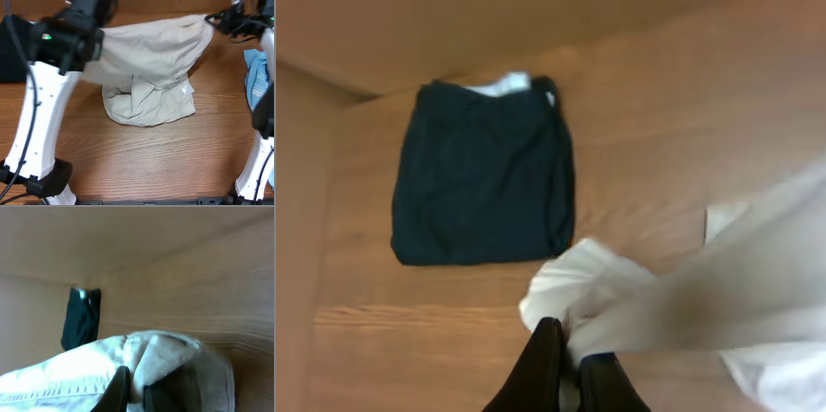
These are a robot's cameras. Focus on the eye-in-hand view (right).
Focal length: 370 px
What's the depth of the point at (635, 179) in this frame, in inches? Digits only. 18.5
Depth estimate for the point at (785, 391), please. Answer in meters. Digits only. 0.336
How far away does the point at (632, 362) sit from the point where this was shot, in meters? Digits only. 0.427
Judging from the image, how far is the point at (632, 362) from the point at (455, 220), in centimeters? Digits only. 29.4
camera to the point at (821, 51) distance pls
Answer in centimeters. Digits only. 40.5
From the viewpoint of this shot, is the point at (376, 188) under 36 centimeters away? no
